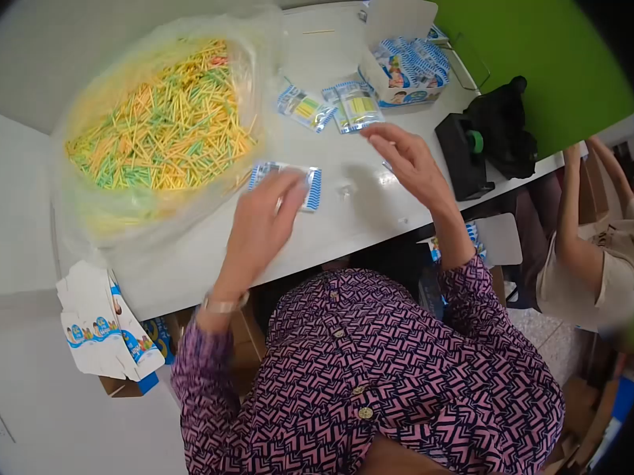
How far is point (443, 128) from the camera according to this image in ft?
1.243

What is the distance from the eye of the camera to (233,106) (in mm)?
359

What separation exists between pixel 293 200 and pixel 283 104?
252 mm

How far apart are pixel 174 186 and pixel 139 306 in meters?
0.251

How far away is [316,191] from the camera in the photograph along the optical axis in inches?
15.20

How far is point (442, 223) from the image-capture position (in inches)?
10.83

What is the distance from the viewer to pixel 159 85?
29.9cm

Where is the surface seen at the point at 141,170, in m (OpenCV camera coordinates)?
(-0.299, -0.121, 0.328)

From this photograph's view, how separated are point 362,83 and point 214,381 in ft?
1.804

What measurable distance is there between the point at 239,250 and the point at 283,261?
0.147m

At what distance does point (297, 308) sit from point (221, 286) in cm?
19.5

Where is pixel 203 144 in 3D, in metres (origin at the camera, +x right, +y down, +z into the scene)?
(-0.188, -0.159, 0.356)

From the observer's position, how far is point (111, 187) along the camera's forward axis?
12.18 inches

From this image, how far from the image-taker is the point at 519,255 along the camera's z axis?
482 mm

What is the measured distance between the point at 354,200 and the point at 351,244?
0.074 metres

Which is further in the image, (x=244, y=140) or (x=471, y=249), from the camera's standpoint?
(x=244, y=140)

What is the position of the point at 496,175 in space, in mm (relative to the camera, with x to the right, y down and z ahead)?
(390, -136, 407)

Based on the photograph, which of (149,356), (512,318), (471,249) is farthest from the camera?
(512,318)

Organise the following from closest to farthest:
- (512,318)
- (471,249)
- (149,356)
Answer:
(471,249) < (149,356) < (512,318)

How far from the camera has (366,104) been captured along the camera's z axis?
15.29 inches

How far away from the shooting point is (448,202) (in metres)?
0.259

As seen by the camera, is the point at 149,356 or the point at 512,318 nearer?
the point at 149,356
